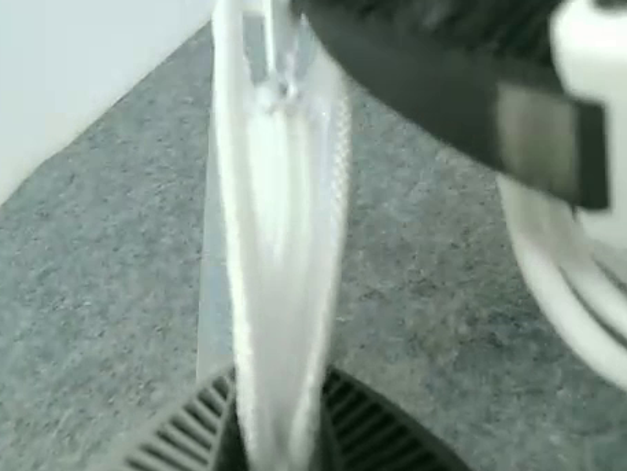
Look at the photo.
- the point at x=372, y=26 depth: 9.4 cm
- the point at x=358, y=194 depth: 34.8 cm
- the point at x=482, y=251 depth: 30.5 cm
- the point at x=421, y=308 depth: 29.4 cm
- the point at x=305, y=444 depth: 11.0 cm
